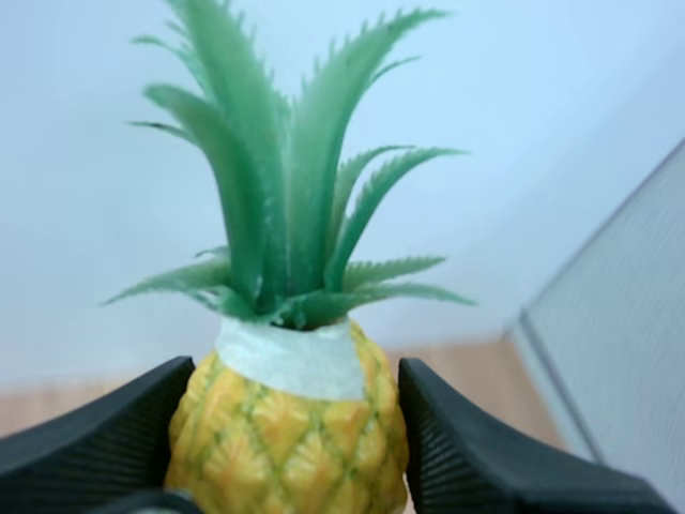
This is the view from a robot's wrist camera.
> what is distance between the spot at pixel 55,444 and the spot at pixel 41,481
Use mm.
about 6 mm
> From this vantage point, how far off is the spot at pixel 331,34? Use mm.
about 220 mm
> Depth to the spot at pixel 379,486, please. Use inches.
about 3.5 in
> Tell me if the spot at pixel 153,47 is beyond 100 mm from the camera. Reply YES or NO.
YES
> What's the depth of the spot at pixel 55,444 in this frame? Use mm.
about 69 mm
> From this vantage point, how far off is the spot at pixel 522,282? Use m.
about 0.453 m
